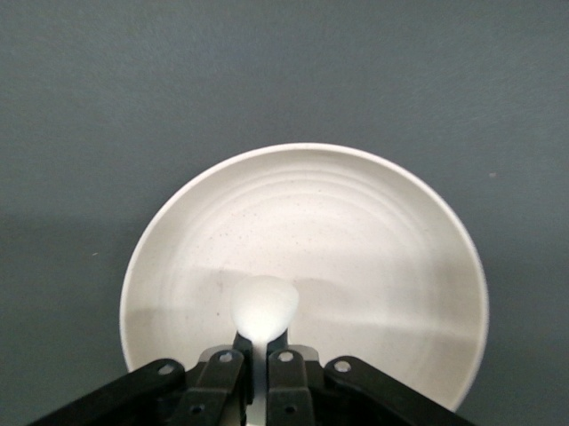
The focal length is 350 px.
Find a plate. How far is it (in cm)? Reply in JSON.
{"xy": [380, 261], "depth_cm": 20.7}
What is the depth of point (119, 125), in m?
0.194
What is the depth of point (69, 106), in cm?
19.2
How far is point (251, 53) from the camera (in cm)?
18.9
